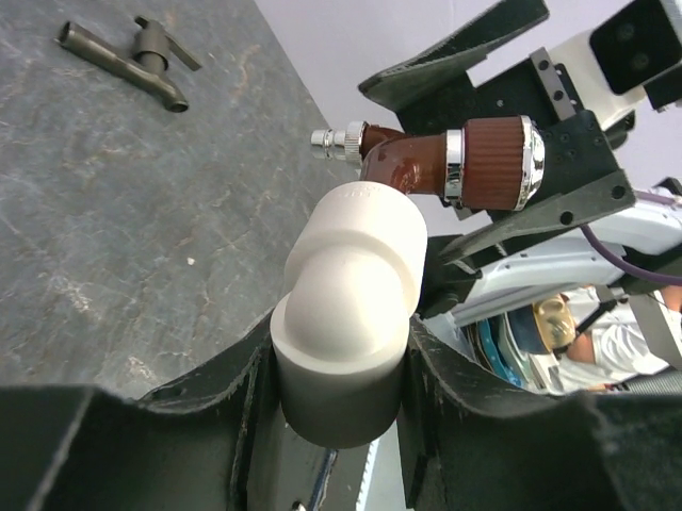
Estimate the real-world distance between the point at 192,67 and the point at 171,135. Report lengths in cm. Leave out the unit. 10.1
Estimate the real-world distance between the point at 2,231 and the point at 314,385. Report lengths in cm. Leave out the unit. 23.3
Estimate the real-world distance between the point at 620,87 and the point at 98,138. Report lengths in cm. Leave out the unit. 35.2
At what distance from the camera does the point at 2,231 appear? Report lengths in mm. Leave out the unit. 230
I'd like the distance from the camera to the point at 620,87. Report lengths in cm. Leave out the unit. 23.9
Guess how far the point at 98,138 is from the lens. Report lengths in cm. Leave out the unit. 30.9
